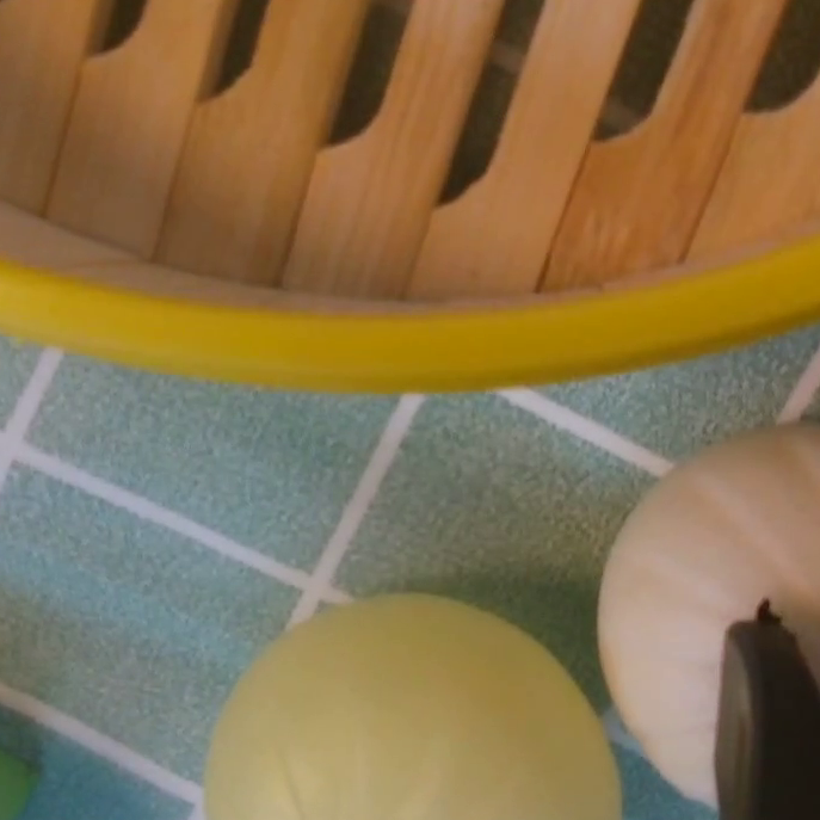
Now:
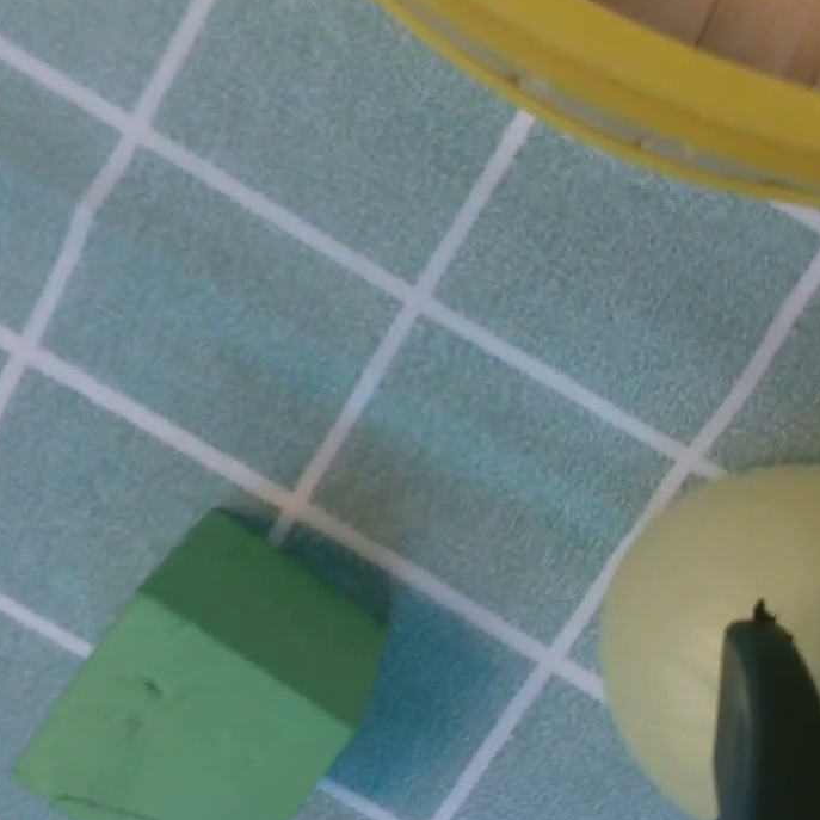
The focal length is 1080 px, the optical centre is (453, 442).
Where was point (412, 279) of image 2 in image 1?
[1, 424]
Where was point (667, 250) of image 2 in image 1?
hidden
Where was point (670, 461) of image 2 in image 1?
[297, 591]
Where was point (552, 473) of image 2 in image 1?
[176, 611]
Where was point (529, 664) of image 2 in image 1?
[186, 806]
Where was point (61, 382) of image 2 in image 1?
out of view
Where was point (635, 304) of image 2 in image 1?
[234, 435]
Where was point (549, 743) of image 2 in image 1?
out of view
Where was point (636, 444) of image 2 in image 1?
[259, 576]
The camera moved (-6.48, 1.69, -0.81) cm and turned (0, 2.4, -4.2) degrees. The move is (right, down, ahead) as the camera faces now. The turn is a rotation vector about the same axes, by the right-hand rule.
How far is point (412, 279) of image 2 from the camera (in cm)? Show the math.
In image 1: (1, 424)
Lens distortion: small
With the camera's turn undone = (1, 424) rotated by (0, -2.4, 4.2) degrees = (-51, 388)
Parallax in x = -51 - 412 = -463 px
Pixels from centre = -51 - 453 = -504 px
Depth = (focal length * move right - pixels from centre * move ahead) / parallax = (1080 * (-6.48) - (-504) * (-0.81)) / (-463) = (-6998.4 - 408.24) / (-463) = -7406.64 / (-463) = 16.0 cm
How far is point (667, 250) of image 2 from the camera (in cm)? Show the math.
In image 1: hidden, so can't triangulate
Estimated depth: about 16.0 cm
